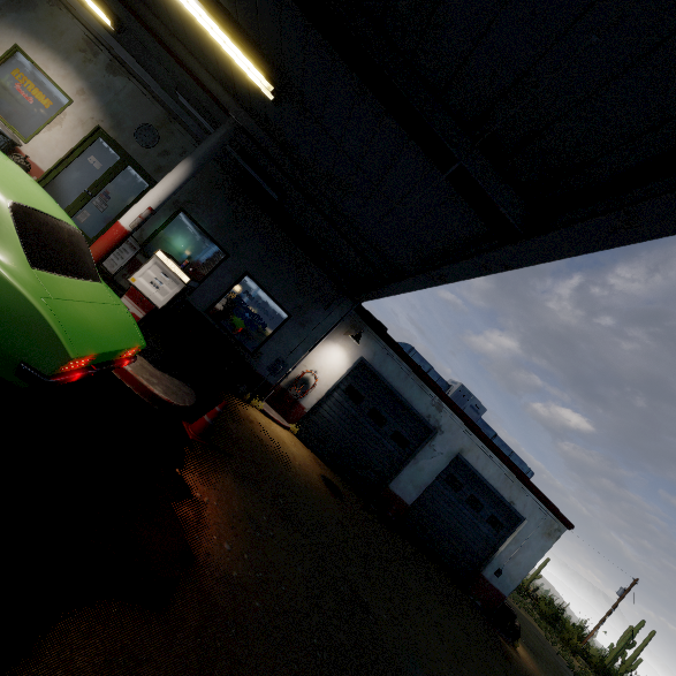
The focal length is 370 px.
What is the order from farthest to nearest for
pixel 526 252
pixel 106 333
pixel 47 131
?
pixel 47 131 → pixel 106 333 → pixel 526 252

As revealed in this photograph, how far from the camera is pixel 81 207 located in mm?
9389

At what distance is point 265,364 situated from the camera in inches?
400

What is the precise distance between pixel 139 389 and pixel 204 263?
5.21 metres

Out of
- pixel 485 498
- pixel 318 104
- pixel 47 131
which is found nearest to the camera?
pixel 318 104

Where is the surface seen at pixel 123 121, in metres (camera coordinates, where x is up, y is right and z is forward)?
(5.46, -5.41, 9.37)

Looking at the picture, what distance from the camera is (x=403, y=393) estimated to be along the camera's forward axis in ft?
38.5

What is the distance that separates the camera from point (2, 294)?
9.26 feet

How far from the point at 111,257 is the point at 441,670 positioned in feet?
35.9

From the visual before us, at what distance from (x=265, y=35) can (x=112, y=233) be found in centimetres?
378

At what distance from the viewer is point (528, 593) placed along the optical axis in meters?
35.7

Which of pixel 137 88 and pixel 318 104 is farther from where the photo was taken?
pixel 137 88

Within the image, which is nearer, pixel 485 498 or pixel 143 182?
pixel 143 182

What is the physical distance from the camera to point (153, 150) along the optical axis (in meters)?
9.50

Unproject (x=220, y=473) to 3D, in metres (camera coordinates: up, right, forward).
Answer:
(-2.05, -1.76, 5.54)

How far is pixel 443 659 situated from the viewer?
6.60 metres

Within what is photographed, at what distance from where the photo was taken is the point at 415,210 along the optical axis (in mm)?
4352

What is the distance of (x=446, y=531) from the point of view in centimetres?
1237

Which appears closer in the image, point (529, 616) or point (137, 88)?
point (137, 88)

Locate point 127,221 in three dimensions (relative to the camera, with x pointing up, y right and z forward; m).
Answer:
(1.85, -3.36, 5.91)

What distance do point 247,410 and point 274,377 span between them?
119 cm

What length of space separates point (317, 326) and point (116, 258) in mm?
5266

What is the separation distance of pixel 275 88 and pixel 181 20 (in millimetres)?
2293
